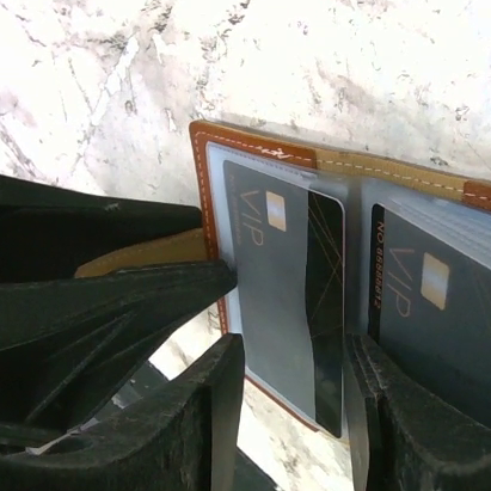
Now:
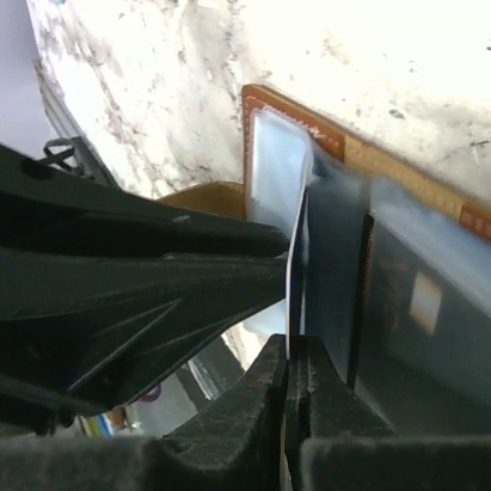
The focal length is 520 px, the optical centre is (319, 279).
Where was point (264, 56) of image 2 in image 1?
[255, 105]
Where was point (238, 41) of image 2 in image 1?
[215, 89]
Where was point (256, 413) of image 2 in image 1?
on the gripper
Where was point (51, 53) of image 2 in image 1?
out of view
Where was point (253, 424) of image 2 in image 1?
on the gripper
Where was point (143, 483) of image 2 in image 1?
on the gripper
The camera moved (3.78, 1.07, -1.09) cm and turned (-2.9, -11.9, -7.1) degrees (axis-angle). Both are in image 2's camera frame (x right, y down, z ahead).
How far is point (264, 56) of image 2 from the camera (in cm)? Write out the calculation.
In image 1: (255, 105)
Lens distortion: small
With the camera's turn undone = (255, 105) rotated by (2.9, 11.9, 7.1) degrees = (387, 75)
Disparity in x = 387 - 264 = 123 px
Pixels from centre = 387 - 319 = 68 px
Depth = (focal length · move right - pixels from centre · move ahead) / disparity = (520 · 3.78 - 68 · (-1.09)) / 123 = (1965.6 - (-74.12)) / 123 = 2039.72 / 123 = 16.6 cm
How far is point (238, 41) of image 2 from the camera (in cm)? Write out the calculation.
In image 1: (215, 89)
Lens distortion: small
With the camera's turn undone = (215, 89) rotated by (2.9, 11.9, 7.1) degrees = (349, 57)
Disparity in x = 349 - 238 = 111 px
Pixels from centre = 349 - 319 = 30 px
Depth = (focal length · move right - pixels from centre · move ahead) / disparity = (520 · 3.78 - 30 · (-1.09)) / 111 = (1965.6 - (-32.7)) / 111 = 1998.3 / 111 = 18.0 cm
